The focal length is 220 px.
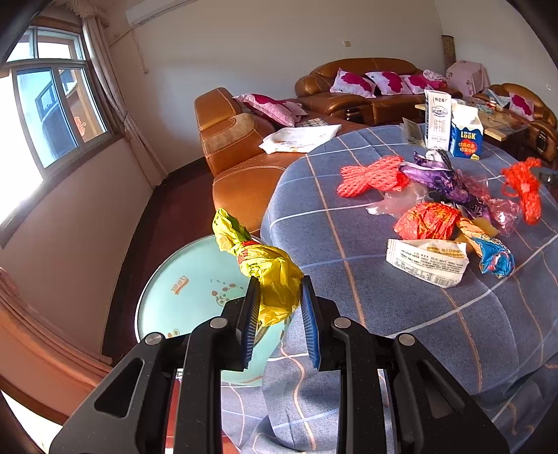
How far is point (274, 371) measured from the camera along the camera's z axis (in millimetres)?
206

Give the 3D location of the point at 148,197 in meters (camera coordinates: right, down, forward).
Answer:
(-1.402, -0.346, 1.973)

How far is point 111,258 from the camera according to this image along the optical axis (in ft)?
3.77

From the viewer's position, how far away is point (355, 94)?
5.567ft

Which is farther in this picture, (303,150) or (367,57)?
(367,57)

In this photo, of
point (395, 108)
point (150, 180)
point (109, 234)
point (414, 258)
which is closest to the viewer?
point (414, 258)

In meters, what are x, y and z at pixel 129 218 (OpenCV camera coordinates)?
(-1.298, -0.099, 1.535)

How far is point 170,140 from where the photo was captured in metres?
2.16

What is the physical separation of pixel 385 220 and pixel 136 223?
77.53 inches

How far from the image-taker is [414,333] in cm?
13.4

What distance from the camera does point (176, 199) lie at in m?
2.01

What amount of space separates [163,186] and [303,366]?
256.0 centimetres

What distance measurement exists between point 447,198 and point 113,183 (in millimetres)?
2027

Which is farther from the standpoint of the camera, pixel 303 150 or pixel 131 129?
pixel 131 129

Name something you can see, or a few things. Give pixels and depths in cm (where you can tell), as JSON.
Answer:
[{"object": "crumpled yellow plastic bag", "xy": [265, 269], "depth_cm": 12.0}, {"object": "round pale-green bin", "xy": [164, 300], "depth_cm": 29.9}, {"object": "window", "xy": [52, 115]}]

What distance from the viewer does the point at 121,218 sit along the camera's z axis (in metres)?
1.41

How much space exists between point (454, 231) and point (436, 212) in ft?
0.09

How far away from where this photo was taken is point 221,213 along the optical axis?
16.8cm
